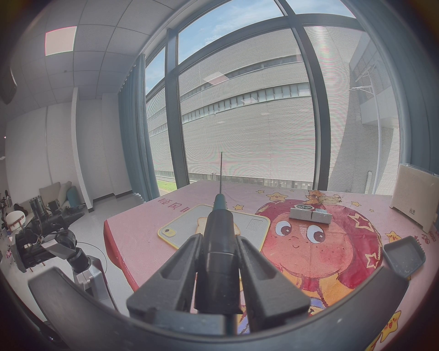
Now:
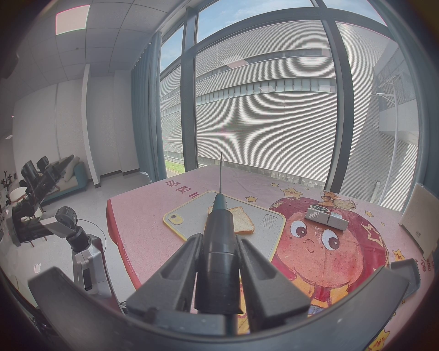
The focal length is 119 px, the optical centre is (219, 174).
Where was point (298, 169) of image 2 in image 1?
[288, 174]
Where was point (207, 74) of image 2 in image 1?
[191, 93]
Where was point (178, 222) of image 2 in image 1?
[171, 234]
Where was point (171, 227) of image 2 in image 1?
[165, 239]
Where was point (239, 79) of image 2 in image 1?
[222, 94]
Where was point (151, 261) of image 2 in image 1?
[149, 270]
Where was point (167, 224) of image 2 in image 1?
[161, 237]
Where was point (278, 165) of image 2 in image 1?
[269, 172]
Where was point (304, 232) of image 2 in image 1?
[288, 231]
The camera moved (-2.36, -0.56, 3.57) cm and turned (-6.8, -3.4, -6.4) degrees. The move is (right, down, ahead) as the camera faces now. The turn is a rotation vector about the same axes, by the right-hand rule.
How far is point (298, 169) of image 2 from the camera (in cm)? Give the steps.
Same point in image 1: (288, 174)
Lens distortion: too large to triangulate
Estimated depth ≈ 80.4 cm
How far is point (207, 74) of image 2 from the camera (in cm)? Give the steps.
Same point in image 1: (191, 93)
Lens distortion: too large to triangulate
Estimated depth ≈ 104.9 cm
